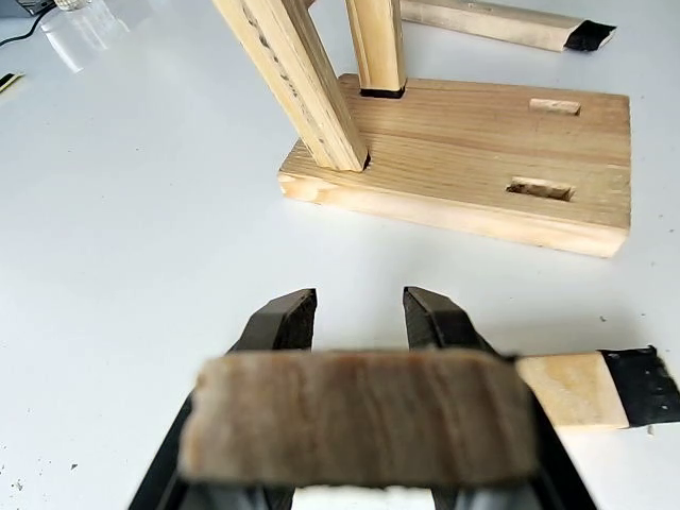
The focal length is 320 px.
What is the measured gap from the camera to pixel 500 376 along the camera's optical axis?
57 mm

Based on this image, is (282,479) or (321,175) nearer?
(282,479)

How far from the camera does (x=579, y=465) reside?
15.9 centimetres

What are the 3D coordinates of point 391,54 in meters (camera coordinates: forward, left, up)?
(0.254, -0.033, 0.173)

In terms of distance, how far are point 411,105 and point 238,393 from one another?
289 mm

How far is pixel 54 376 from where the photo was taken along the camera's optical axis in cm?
23.1

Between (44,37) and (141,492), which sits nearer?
(141,492)

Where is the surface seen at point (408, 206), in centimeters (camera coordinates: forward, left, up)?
(23.1, -4.2, 4.9)

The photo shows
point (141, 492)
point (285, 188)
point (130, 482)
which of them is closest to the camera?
point (141, 492)

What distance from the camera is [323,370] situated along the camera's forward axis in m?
0.058

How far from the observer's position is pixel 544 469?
5.0 centimetres

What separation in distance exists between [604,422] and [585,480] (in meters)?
0.031

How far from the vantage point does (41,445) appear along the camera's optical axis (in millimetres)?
206

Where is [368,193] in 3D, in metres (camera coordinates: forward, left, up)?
(0.237, -0.014, 0.060)

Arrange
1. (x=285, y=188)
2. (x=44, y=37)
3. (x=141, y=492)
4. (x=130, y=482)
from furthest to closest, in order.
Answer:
(x=44, y=37)
(x=285, y=188)
(x=130, y=482)
(x=141, y=492)

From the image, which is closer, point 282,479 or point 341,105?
point 282,479

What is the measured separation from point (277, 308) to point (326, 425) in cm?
3.9

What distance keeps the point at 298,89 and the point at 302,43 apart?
25 millimetres

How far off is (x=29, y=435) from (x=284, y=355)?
0.882 ft

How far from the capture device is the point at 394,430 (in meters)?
0.053

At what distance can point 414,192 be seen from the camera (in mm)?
228

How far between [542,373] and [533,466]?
0.138 meters

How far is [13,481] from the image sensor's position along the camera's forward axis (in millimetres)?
196
